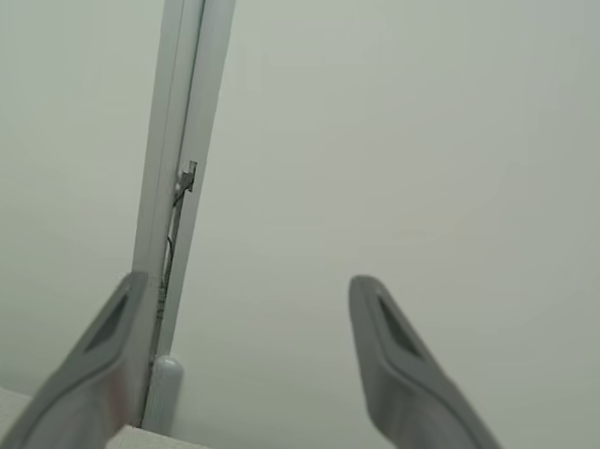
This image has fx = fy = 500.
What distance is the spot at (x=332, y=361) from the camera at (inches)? 24.2
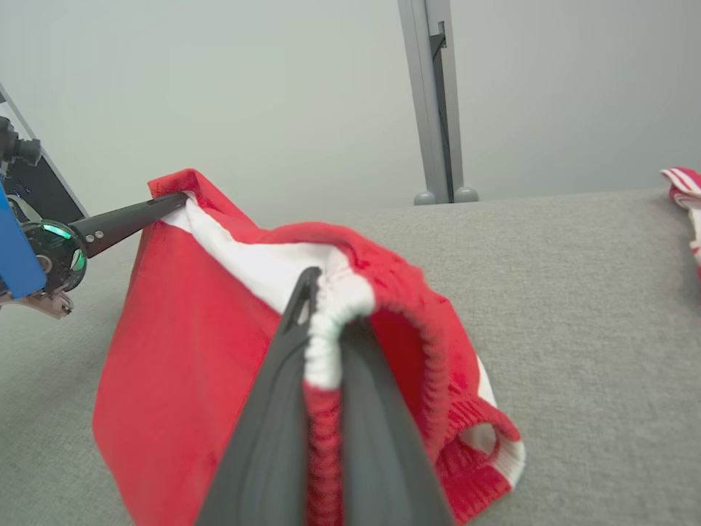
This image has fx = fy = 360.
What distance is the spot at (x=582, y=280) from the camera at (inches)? 9.0
